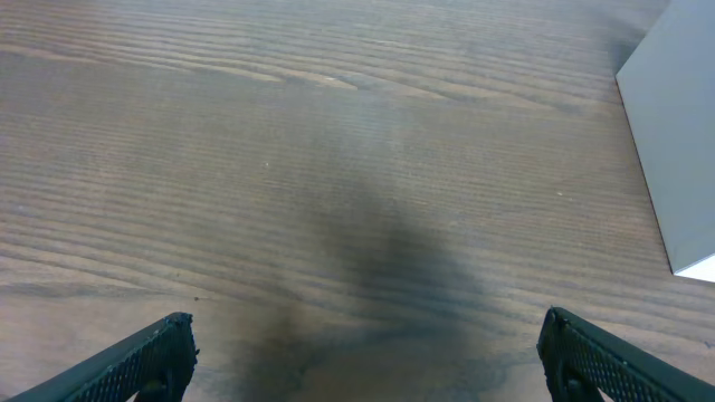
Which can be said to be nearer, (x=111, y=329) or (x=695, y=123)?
(x=111, y=329)

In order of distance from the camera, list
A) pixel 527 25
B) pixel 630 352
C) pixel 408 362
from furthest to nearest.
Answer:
pixel 527 25 > pixel 408 362 > pixel 630 352

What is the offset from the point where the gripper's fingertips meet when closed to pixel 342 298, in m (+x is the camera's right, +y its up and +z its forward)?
(-0.009, -0.020, 0.104)

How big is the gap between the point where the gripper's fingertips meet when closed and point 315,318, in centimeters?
10.4

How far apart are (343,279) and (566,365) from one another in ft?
0.444

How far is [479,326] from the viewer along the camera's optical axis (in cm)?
19.4

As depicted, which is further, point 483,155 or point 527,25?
point 527,25

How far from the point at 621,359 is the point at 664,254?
209 mm

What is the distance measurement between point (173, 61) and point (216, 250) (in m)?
0.189

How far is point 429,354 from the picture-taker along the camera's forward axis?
7.29 inches

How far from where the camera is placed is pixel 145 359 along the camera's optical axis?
0.076 meters

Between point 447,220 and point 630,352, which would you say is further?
point 447,220

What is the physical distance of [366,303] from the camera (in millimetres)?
199

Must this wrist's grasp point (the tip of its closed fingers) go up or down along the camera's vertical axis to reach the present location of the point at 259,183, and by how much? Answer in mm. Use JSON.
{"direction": "up", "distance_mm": 46}

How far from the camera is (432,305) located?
0.199 meters

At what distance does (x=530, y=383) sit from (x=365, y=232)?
0.117m

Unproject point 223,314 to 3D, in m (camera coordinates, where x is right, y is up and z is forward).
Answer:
(-0.072, -0.060, 0.193)

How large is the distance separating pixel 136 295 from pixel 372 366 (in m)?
0.133

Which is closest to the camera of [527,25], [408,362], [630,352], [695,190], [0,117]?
[630,352]

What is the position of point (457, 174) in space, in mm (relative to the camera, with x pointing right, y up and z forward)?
(67, 18, 249)

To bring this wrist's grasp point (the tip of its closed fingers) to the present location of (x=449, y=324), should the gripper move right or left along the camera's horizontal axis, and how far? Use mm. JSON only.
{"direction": "right", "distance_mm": 49}

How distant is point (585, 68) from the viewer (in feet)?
1.046

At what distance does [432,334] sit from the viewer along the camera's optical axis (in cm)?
19.1

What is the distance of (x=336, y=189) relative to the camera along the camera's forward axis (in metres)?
0.239

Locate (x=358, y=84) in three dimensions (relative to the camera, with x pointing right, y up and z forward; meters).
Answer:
(-0.001, 0.096, 0.296)

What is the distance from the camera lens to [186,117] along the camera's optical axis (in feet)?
0.887

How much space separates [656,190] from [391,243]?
182 mm
